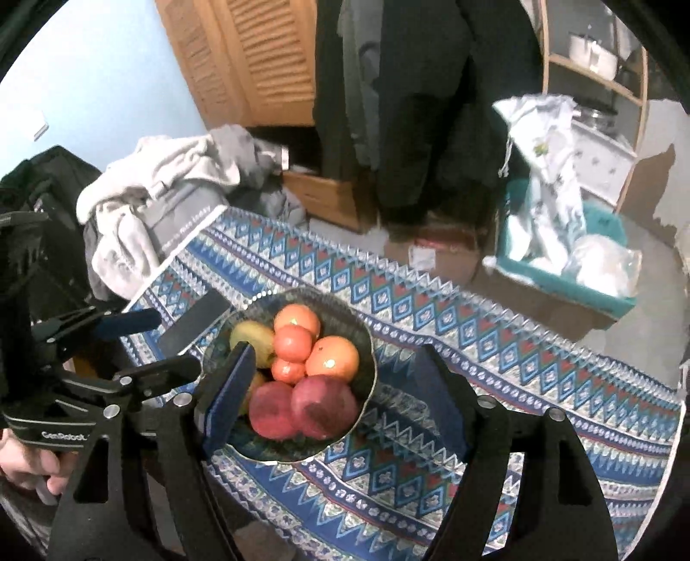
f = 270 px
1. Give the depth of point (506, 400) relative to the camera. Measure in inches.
Its depth is about 10.1 inches.
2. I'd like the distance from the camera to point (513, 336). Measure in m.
I'd estimate 0.288 metres.
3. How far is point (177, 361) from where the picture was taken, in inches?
That's 4.9 inches.
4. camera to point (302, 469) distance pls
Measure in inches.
It's 10.3 inches away.
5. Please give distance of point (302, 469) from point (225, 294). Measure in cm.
My estimate is 32.6 centimetres.
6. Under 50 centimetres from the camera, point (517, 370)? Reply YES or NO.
YES.
